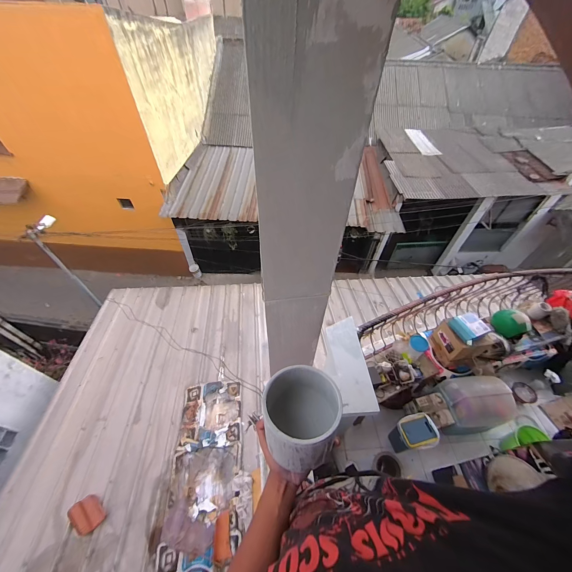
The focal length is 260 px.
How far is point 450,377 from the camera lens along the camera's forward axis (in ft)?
7.86

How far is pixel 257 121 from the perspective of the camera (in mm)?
289

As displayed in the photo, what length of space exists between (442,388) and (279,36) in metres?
2.84

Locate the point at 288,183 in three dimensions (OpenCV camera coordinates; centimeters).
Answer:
(0.4, -14.0, 35.7)

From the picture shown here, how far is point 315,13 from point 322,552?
1.663 ft

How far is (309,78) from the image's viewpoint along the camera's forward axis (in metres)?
0.26

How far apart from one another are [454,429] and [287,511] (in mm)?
2518

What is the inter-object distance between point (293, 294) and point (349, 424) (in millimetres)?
2312

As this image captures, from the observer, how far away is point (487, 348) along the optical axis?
229.2 centimetres

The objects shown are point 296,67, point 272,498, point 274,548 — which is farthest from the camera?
point 272,498

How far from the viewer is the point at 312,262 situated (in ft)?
1.56

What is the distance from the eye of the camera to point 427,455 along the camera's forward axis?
7.451 feet

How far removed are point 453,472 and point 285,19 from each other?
8.723 feet

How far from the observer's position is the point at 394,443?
2.36 m

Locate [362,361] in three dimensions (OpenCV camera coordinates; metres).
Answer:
(0.501, 0.496, 1.714)

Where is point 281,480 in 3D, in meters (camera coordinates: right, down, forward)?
(-0.008, 0.347, 0.464)

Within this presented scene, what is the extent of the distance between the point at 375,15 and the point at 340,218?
8.55 inches

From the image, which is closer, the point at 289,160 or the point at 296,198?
the point at 289,160

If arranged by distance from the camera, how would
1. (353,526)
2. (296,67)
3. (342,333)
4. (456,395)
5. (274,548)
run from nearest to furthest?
(296,67)
(353,526)
(274,548)
(342,333)
(456,395)

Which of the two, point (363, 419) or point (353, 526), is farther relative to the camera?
point (363, 419)

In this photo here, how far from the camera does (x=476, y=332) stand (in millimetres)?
2166

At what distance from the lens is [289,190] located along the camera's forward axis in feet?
1.20
